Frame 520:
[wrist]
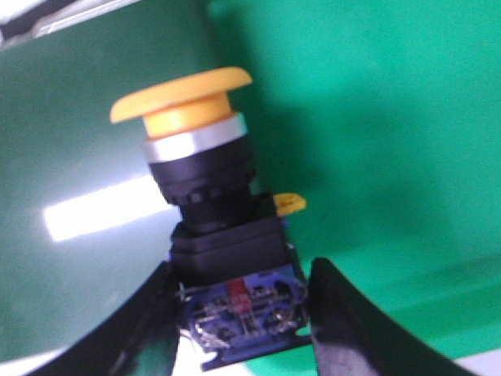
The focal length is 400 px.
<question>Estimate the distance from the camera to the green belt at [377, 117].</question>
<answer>24.2 cm</answer>
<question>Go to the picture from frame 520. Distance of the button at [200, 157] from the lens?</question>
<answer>9.7 cm</answer>
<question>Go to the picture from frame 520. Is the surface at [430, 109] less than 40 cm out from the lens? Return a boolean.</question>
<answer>true</answer>
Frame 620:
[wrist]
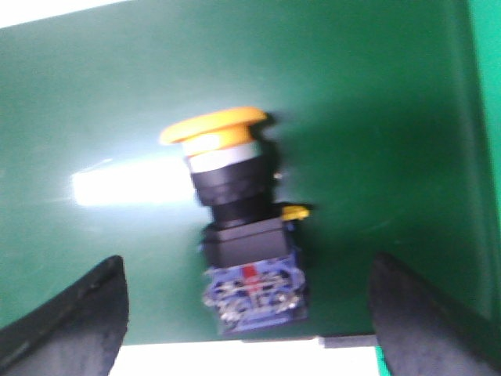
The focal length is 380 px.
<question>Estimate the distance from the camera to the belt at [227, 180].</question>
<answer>13.3 cm</answer>
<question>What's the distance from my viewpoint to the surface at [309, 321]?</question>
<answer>16.3 cm</answer>
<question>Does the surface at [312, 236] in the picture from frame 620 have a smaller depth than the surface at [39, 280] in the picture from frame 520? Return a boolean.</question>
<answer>true</answer>
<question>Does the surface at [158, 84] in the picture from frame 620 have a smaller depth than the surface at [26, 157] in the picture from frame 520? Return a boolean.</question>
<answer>true</answer>
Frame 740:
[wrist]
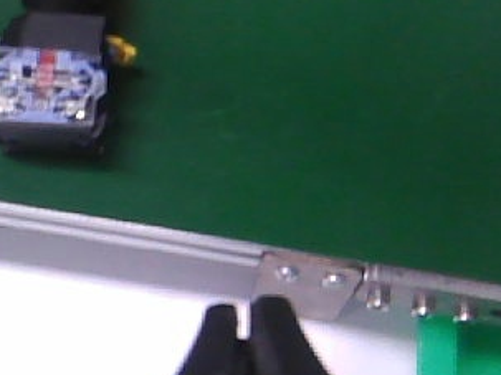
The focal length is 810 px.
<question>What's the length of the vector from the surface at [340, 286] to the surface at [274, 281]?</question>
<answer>2.2 cm</answer>
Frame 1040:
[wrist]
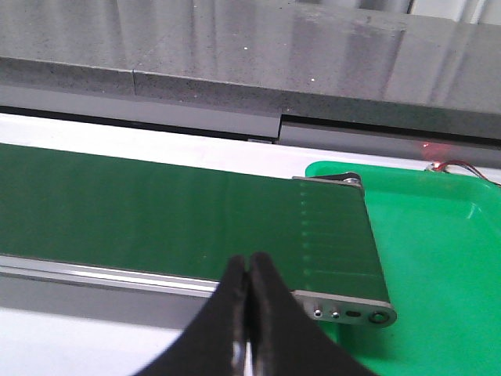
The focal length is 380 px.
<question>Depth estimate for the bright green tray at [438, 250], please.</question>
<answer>45.2 cm</answer>
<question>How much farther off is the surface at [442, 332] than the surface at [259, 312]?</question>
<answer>27.7 cm</answer>
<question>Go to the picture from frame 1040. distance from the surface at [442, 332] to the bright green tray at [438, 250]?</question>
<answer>11.7 cm</answer>
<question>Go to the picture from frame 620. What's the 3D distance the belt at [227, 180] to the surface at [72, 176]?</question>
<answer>8.2 cm</answer>
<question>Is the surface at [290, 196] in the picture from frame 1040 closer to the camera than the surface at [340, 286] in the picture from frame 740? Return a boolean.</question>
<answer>false</answer>
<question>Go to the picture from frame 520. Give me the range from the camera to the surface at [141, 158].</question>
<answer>18.9 cm</answer>
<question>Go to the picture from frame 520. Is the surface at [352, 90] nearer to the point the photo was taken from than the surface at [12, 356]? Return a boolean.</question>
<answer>false</answer>
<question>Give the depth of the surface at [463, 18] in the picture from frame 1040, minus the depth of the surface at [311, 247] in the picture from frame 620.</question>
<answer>87.5 cm</answer>
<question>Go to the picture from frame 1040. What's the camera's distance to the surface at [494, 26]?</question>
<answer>103.8 cm</answer>
